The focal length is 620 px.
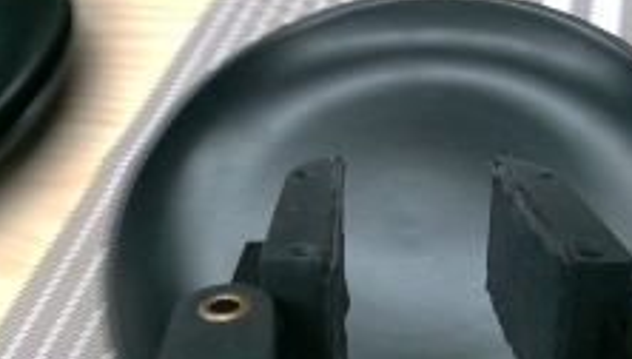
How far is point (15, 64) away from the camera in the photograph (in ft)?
1.002

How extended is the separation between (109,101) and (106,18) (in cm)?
6.7

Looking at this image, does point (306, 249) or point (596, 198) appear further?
point (596, 198)

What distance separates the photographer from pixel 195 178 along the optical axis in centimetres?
24.5

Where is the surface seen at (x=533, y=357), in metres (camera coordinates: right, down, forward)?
(0.029, 0.024, 0.081)

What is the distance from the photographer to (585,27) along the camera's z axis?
234 mm

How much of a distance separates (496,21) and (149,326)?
17.8cm

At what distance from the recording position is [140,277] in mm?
216

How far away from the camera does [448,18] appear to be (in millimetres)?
260

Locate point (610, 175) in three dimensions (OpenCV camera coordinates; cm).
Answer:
(10.7, -0.2, 21.6)

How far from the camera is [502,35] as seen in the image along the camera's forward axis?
0.252m

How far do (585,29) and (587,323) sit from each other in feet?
0.633

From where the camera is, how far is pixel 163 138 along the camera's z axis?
0.807 feet

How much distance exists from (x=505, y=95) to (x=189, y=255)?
0.138 m

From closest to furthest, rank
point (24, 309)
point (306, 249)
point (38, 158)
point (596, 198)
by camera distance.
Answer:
point (306, 249) → point (596, 198) → point (24, 309) → point (38, 158)

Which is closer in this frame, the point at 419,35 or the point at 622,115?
the point at 622,115

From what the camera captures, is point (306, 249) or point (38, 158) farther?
point (38, 158)

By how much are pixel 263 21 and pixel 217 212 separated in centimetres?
12.2

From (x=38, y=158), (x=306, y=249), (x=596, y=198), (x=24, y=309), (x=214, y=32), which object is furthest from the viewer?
(x=214, y=32)

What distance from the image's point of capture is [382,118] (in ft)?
0.836

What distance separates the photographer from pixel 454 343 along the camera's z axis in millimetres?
198

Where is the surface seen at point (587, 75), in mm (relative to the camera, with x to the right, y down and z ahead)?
(106, -40, 232)

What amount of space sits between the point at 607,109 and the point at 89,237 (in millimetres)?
211
